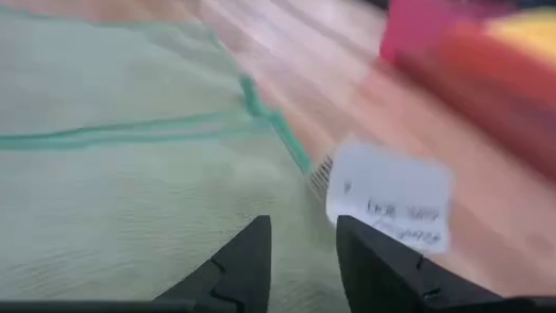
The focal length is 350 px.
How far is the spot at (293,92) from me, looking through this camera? 25.8 centimetres
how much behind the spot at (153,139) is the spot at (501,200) 3.8 centimetres
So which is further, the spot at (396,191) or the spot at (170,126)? the spot at (170,126)
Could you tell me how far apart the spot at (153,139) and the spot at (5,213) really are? 6.9 centimetres
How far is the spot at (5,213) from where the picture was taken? 12.0 centimetres
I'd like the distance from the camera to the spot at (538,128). 25.1 centimetres
